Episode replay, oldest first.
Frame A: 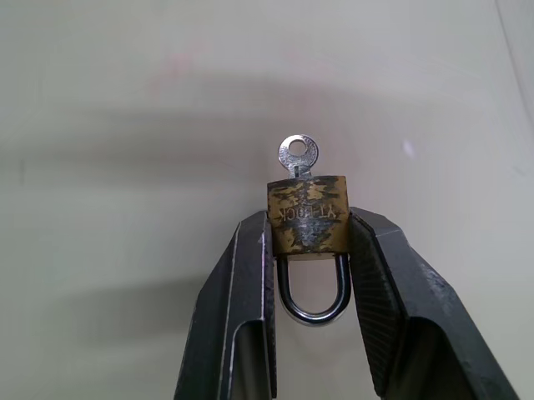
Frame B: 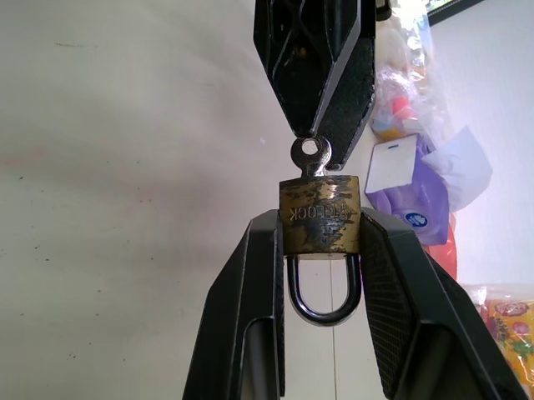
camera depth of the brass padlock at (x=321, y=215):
0.089 m
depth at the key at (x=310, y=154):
0.102 m
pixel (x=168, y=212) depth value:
0.166 m
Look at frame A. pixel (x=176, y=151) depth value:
0.111 m
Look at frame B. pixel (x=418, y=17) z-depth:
0.496 m
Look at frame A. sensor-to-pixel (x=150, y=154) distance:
0.108 m
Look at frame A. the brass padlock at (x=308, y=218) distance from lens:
0.090 m
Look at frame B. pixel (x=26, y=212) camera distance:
0.120 m
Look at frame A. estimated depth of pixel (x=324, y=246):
0.088 m
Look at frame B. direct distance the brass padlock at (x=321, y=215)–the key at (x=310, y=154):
0.023 m
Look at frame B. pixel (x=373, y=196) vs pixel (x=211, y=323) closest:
Pixel (x=211, y=323)
